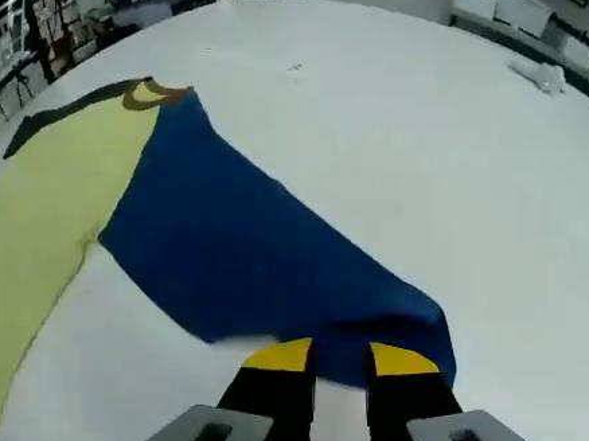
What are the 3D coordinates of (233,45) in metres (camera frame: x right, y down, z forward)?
(-0.124, -0.319, 0.444)

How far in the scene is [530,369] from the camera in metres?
0.120

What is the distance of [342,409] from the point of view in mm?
126

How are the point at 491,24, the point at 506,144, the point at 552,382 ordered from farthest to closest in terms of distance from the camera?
the point at 491,24 > the point at 506,144 > the point at 552,382

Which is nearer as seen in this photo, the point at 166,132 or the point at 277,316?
the point at 277,316

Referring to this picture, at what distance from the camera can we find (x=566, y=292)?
146mm

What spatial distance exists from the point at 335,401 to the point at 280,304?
6.3cm

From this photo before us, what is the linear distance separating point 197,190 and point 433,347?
0.660ft

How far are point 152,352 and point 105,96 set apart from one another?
413mm

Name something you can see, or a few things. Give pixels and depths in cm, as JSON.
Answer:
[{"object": "blue sleeve", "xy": [238, 246], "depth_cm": 18.5}]

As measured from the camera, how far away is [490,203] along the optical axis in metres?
0.204

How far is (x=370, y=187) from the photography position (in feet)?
0.720

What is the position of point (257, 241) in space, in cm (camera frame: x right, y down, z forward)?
(-2.4, 1.4, 18.7)

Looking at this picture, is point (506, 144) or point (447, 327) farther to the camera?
point (506, 144)

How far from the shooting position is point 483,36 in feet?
4.821

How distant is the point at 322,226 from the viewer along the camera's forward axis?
19.3cm

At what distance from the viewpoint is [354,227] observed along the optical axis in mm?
197

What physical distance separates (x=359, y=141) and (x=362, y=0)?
2.555 m
